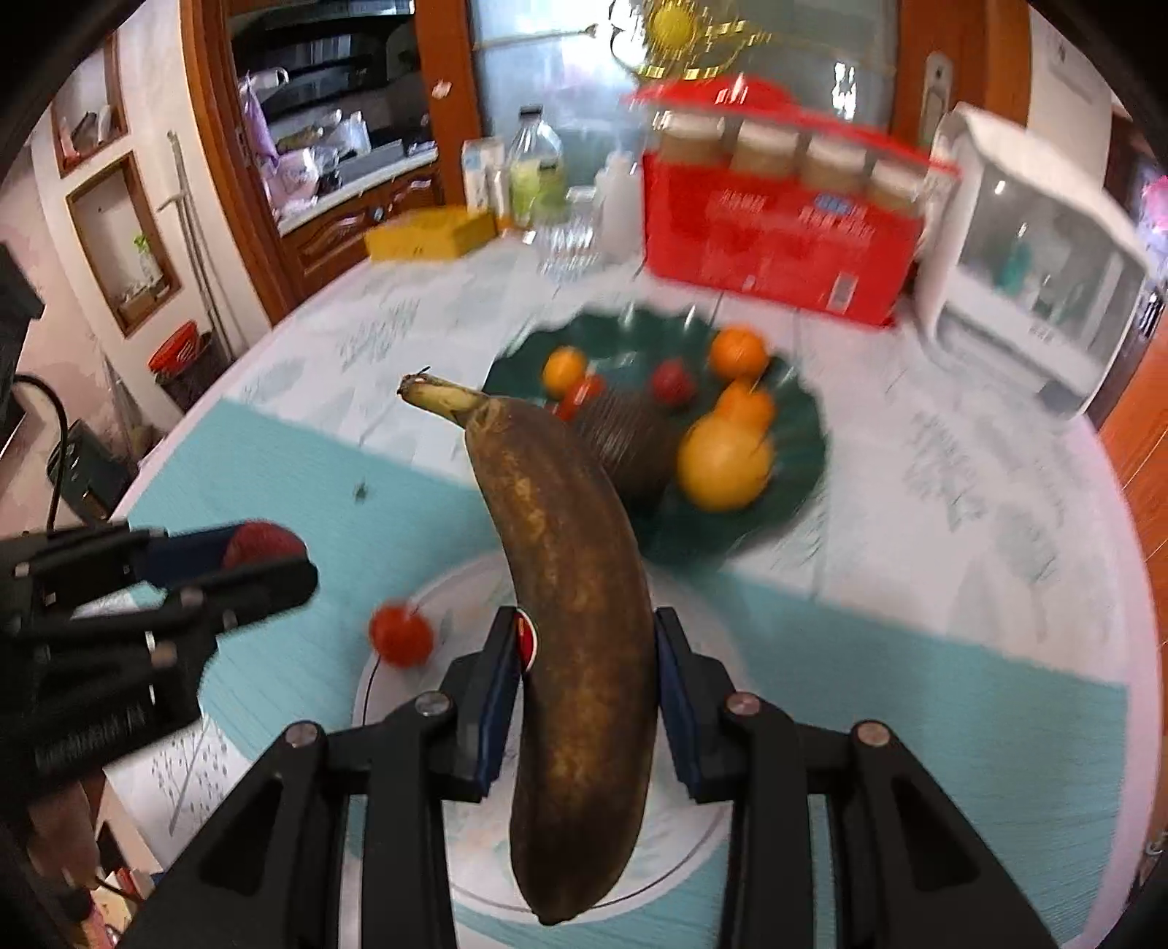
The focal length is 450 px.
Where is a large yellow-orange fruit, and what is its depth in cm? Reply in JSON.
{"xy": [723, 459], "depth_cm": 22.7}
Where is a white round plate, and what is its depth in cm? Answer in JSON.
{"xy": [683, 831], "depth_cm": 16.0}
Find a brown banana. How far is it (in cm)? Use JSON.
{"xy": [569, 545], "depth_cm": 10.5}
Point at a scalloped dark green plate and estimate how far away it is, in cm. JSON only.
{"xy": [626, 344], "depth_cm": 35.2}
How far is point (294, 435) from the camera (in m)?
0.330
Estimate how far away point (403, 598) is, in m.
0.239
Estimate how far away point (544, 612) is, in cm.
10.0
